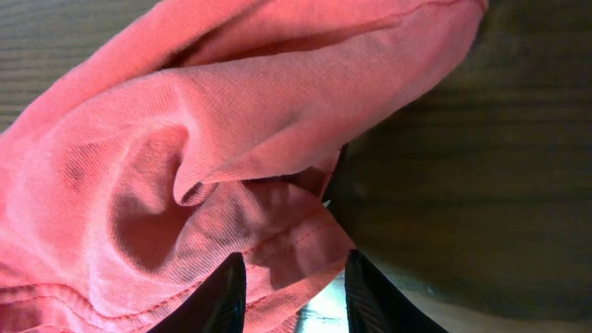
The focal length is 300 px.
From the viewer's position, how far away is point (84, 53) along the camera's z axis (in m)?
0.163

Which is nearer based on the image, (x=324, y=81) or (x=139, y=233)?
(x=324, y=81)

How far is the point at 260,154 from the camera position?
9.1 centimetres

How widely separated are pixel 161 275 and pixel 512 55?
14.4 centimetres

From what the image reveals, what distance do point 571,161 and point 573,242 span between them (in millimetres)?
26

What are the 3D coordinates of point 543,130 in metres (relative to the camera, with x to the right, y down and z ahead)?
(0.082, -0.011, 0.098)

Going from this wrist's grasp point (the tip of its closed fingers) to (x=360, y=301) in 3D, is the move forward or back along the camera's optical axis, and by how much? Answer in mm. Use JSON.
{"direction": "back", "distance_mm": 19}

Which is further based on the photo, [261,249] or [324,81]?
[261,249]

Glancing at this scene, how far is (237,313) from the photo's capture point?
0.267 feet

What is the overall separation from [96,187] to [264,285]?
0.236 feet

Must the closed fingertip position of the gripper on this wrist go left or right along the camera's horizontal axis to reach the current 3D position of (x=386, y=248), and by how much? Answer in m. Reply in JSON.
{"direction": "right", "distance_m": 0.035}

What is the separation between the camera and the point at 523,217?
9.9cm

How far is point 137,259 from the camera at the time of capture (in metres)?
0.106

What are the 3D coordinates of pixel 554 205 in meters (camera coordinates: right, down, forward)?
(0.085, 0.013, 0.096)

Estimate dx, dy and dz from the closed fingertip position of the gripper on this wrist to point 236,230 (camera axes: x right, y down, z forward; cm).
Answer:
(-1.9, -1.3, 0.7)

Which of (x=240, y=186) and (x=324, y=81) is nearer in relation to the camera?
(x=324, y=81)

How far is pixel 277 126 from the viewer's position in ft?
0.281

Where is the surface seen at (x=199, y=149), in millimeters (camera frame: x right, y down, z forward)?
(-28, -5, 90)

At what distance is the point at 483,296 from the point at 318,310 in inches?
2.32

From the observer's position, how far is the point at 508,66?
0.101 meters

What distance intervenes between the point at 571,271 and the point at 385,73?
0.286 ft

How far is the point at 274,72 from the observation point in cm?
8.2

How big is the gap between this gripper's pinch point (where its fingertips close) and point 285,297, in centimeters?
1.7

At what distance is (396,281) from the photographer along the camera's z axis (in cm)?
11.1

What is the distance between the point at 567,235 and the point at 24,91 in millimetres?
270
